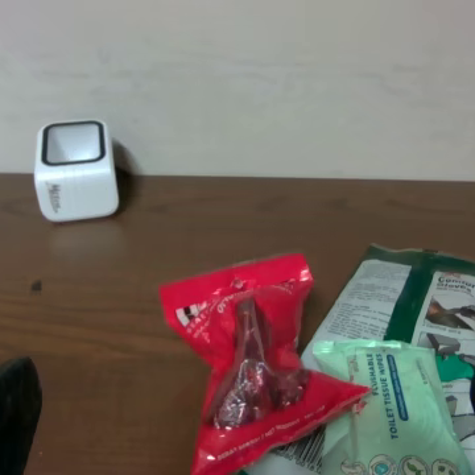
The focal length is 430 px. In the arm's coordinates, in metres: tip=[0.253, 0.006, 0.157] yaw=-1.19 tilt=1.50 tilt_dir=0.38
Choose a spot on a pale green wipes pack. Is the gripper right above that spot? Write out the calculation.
Pale green wipes pack: pixel (392, 437)
Going straight down, the gripper lands: below the image
Offset right in the image: about 0.072 m
Offset up in the image: about 0.079 m
Image right, in the arm's axes = (cos(yaw), sin(yaw)) = (cos(-1.19), sin(-1.19)) = (0.372, -0.928)
Image up, in the arm's axes = (-sin(yaw), cos(yaw)) = (0.928, 0.372)
Move = offset right * image right + offset up * image up = 0.072 * (0.372, -0.928) + 0.079 * (0.928, 0.372) = (0.100, -0.037) m
New position = tip + move = (0.253, 0.006) + (0.100, -0.037) = (0.353, -0.031) m
Distance to move = sqrt(0.100^2 + (-0.037)^2) = 0.107 m
Lined up (within 0.02 m)? 0.107 >= 0.02, so no
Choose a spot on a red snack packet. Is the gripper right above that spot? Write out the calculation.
Red snack packet: pixel (234, 309)
Going straight down, the gripper lands: below the image
Offset right in the image: about -0.013 m
Offset up in the image: about 0.148 m
Image right, in the arm's axes = (cos(yaw), sin(yaw)) = (cos(-1.19), sin(-1.19)) = (0.372, -0.928)
Image up, in the arm's axes = (-sin(yaw), cos(yaw)) = (0.928, 0.372)
Move = offset right * image right + offset up * image up = -0.013 * (0.372, -0.928) + 0.148 * (0.928, 0.372) = (0.133, 0.067) m
New position = tip + move = (0.253, 0.006) + (0.133, 0.067) = (0.386, 0.073) m
Distance to move = sqrt(0.133^2 + 0.067^2) = 0.149 m
Lined up (within 0.02 m)? 0.149 >= 0.02, so no
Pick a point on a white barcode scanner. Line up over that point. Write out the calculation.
White barcode scanner: pixel (75, 169)
Going straight down, the gripper lands: below the image
Offset right in the image: about -0.196 m
Offset up in the image: about 0.381 m
Image right, in the arm's axes = (cos(yaw), sin(yaw)) = (cos(-1.19), sin(-1.19)) = (0.372, -0.928)
Image up, in the arm's axes = (-sin(yaw), cos(yaw)) = (0.928, 0.372)
Move = offset right * image right + offset up * image up = -0.196 * (0.372, -0.928) + 0.381 * (0.928, 0.372) = (0.281, 0.324) m
New position = tip + move = (0.253, 0.006) + (0.281, 0.324) = (0.534, 0.330) m
Distance to move = sqrt(0.281^2 + 0.324^2) = 0.429 m
Lined up already (within 0.02 m)? 0.429 >= 0.02, so no
